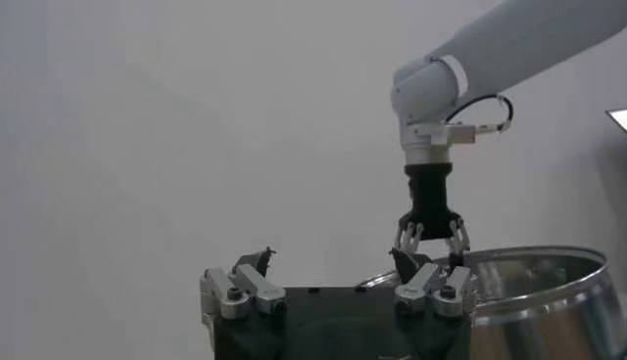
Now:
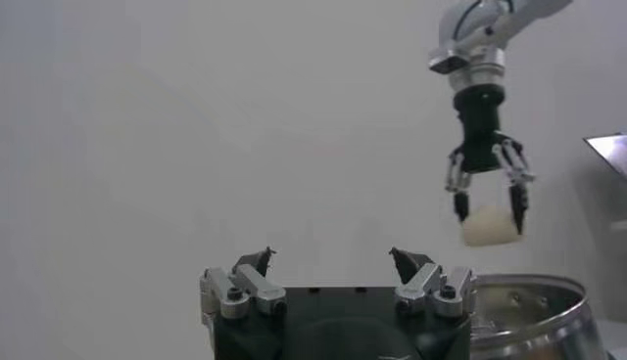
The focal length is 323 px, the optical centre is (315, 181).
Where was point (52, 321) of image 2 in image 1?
[83, 296]
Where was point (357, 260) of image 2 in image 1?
[372, 237]
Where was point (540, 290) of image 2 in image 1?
[558, 261]
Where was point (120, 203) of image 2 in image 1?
[140, 184]
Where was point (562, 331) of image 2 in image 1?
[581, 295]
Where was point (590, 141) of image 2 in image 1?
[613, 114]
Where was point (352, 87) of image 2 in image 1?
[365, 64]
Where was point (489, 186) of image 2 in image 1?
[505, 162]
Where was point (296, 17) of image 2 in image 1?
out of view
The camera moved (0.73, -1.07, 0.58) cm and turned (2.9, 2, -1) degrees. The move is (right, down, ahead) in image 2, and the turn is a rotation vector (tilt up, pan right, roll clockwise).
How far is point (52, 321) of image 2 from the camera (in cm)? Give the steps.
Match in image 1: (83, 296)
Lens distortion: small
Corrected for the turn = (83, 296) rotated by (-2.9, -2, 1) degrees = (58, 314)
Parallax in y = 314 - 321 = -7 px, too small to triangulate
Estimated depth ~ 57.4 cm
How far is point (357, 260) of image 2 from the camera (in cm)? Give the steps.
Match in image 1: (372, 237)
Lens distortion: small
Corrected for the turn = (372, 237) rotated by (-2.9, -2, 1) degrees = (360, 255)
Parallax in y = 255 - 260 = -5 px, too small to triangulate
Estimated depth ~ 70.6 cm
